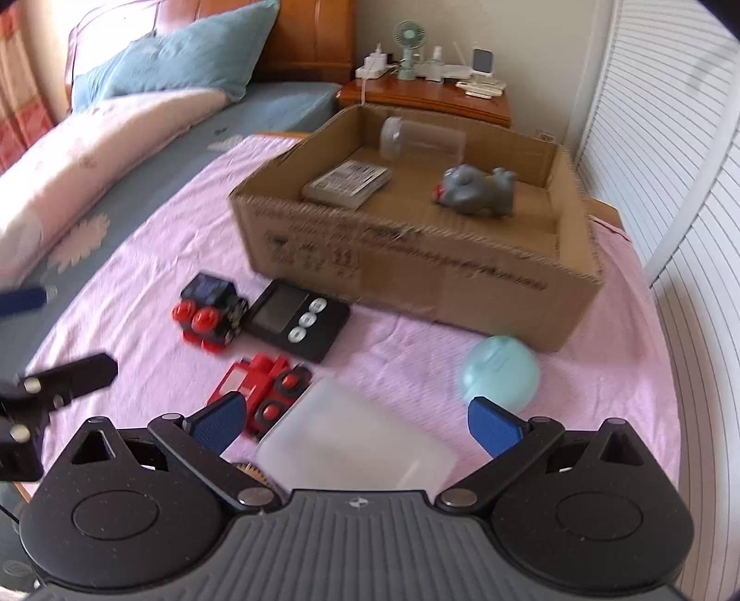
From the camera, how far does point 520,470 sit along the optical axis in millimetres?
62

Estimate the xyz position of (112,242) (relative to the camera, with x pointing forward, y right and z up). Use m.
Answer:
(0.447, -0.403, 0.123)

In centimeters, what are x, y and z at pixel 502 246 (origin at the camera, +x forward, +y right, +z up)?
(17.6, 7.9, 3.9)

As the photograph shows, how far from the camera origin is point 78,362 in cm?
10.9

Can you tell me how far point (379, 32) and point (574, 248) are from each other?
1142 millimetres

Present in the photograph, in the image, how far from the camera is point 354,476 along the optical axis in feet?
0.395

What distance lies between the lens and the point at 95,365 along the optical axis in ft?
0.385

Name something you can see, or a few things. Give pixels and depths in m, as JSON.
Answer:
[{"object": "red toy truck", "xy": [268, 389], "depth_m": 0.187}, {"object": "translucent white bottle", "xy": [356, 449], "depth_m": 0.127}, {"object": "teal egg-shaped case", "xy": [502, 375], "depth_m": 0.196}]

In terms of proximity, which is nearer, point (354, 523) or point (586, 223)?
point (354, 523)

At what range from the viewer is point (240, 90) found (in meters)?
0.803

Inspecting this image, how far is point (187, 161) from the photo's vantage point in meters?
0.603

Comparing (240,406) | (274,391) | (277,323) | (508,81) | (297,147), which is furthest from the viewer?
(508,81)

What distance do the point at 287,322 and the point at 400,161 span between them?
0.251 metres

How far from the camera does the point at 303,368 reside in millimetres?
196

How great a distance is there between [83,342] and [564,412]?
392 mm

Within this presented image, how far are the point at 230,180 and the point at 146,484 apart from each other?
1.313 feet

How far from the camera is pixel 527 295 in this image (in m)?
0.190

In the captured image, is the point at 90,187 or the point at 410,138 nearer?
the point at 410,138
